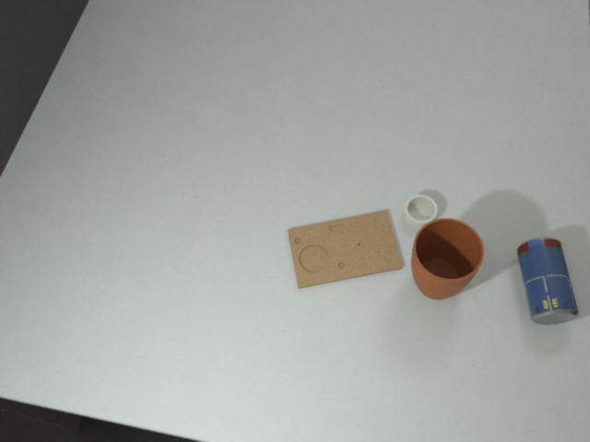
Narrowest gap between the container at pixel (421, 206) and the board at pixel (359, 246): 3 cm
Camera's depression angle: 63 degrees
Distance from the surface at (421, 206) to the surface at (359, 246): 13 cm
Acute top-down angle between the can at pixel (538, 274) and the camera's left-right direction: 89 degrees
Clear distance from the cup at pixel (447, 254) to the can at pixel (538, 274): 8 cm
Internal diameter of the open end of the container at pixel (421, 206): 5 cm
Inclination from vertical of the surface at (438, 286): 2 degrees
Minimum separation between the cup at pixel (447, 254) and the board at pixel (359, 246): 2 cm
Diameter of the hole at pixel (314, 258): 5 cm
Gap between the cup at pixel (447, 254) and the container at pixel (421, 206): 5 cm
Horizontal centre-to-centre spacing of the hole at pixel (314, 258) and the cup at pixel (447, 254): 20 cm
